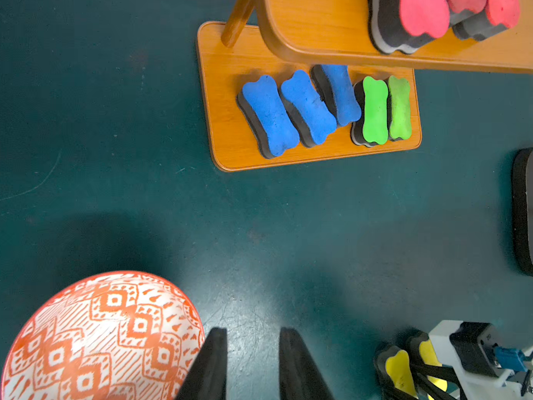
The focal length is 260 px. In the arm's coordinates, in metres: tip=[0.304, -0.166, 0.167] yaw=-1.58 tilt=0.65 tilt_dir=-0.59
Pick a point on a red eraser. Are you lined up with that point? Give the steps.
Red eraser: pixel (423, 5)
Spot straight below the gripper: (189, 267)
Offset right in the picture ≈ 0.090 m
Offset up in the picture ≈ 0.145 m
Picture right, in the arm's axes = (cos(yaw), sin(yaw)) = (cos(-1.58), sin(-1.58)) = (-0.009, -1.000)
Picture up, in the arm's axes = (-sin(yaw), cos(yaw)) = (1.000, -0.009)
Move = offset right · picture right + offset up · picture up = 0.090 · (-0.009, -1.000) + 0.145 · (1.000, -0.009) = (0.144, -0.091) m
Target = tip + move = (0.304, -0.166) + (0.144, -0.091) = (0.448, -0.257) m
Distance to move = √(0.144² + (-0.091)²) = 0.170 m
Lined up (within 0.02 m)? 0.170 ≥ 0.02, so no
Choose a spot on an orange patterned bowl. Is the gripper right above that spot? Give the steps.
Orange patterned bowl: pixel (103, 353)
Spot straight below the gripper: (189, 267)
Offset right in the picture ≈ -0.065 m
Offset up in the picture ≈ -0.056 m
Picture right, in the arm's axes = (cos(yaw), sin(yaw)) = (cos(-1.58), sin(-1.58)) = (-0.009, -1.000)
Picture up, in the arm's axes = (-sin(yaw), cos(yaw)) = (1.000, -0.009)
Move = offset right · picture right + offset up · picture up = -0.065 · (-0.009, -1.000) + (-0.056) · (1.000, -0.009) = (-0.055, 0.066) m
Target = tip + move = (0.304, -0.166) + (-0.055, 0.066) = (0.249, -0.100) m
Distance to move = √((-0.055)² + 0.066²) = 0.086 m
Lined up (within 0.02 m)? 0.086 ≥ 0.02, so no
